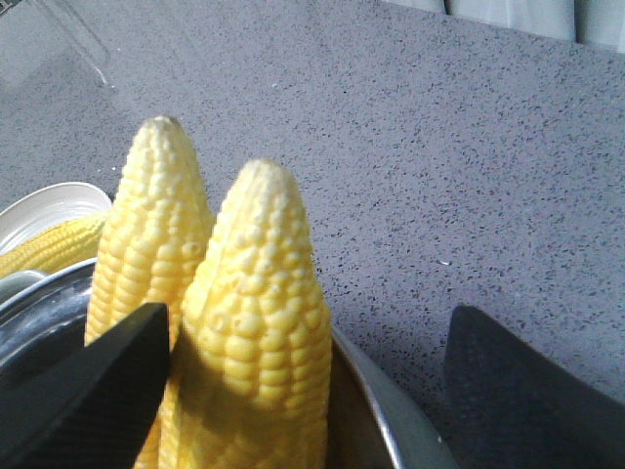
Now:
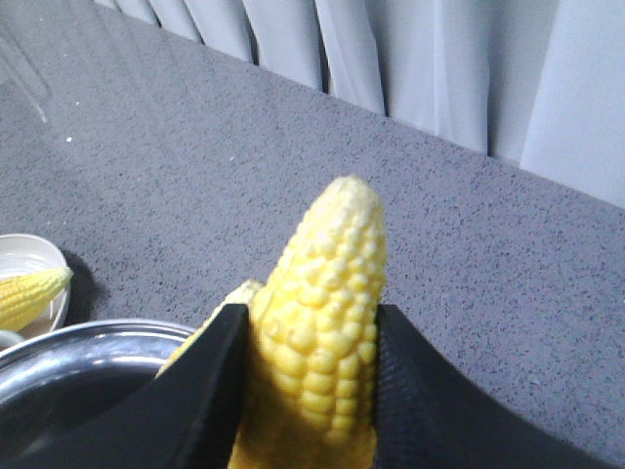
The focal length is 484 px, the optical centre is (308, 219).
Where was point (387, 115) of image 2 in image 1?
[447, 13]
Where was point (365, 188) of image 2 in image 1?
moved
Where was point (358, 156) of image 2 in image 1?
[416, 63]
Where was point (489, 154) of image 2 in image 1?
[578, 41]
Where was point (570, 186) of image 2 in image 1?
out of view
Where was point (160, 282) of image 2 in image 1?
hidden
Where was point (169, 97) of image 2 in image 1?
[207, 29]
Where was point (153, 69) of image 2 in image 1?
[190, 3]
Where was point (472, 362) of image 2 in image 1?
[564, 283]
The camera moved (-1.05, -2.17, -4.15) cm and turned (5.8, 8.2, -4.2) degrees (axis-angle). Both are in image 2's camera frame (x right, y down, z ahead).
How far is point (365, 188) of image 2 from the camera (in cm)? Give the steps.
Same point in image 1: it moved, so can't triangulate
Depth by eye ≈ 10.9 cm
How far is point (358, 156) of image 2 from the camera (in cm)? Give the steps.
Same point in image 1: (416, 63)
Lens distortion: small
With the camera's turn undone = (416, 63) rotated by (-5.8, -8.2, 4.2) degrees = (352, 124)
Disparity in y = 124 - 156 = -32 px
Pixels from centre = 124 - 219 = -95 px
Depth = (focal length * move down - pixels from centre * move ahead) / disparity = (484 * (-2.17) - (-95) * (-4.15)) / (-32) = (-1050.28 - 394.25) / (-32) = -1444.53 / (-32) = 45.1 cm
